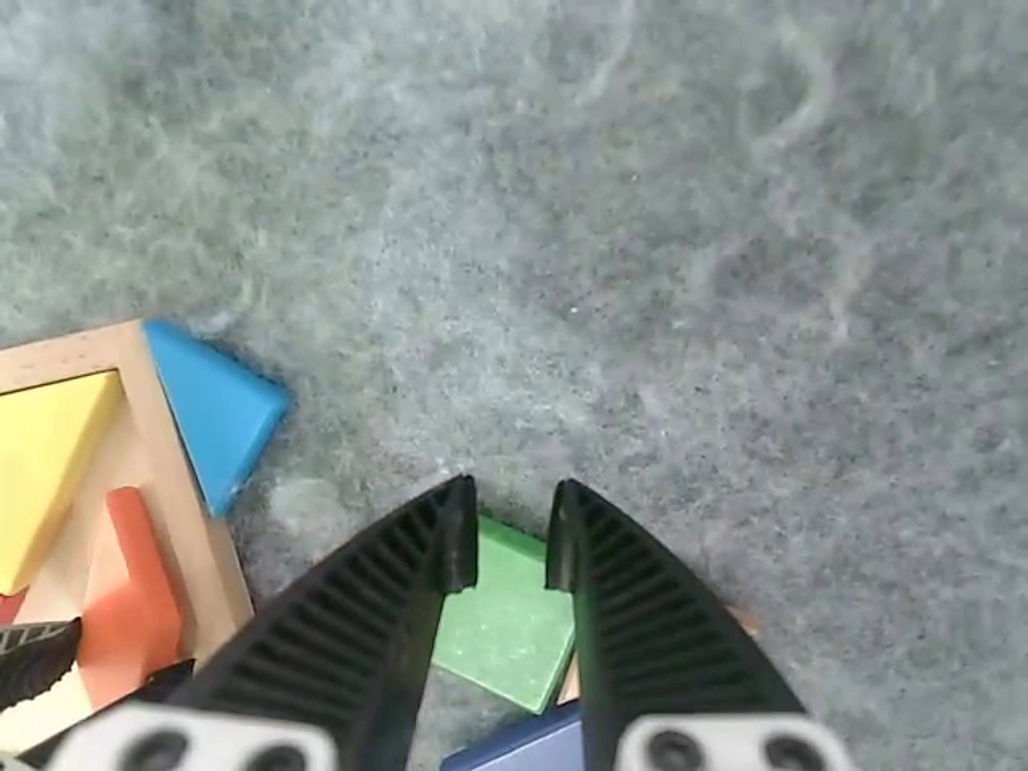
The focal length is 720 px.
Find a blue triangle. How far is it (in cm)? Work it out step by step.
Pixel: (216, 408)
Opposite edges: (175, 423), (280, 384)
Span in the image = √((280 − 175)² + (423 − 384)²) = 112 px
Actual span ≈ 2.6 cm
Distance = focal length × actual span / span in the image = 720 × 2.6 / 112 = 16.7 cm
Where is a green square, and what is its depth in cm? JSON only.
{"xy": [505, 627], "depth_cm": 16.5}
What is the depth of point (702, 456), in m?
0.158
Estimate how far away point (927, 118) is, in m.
0.138
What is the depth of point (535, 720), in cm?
17.3
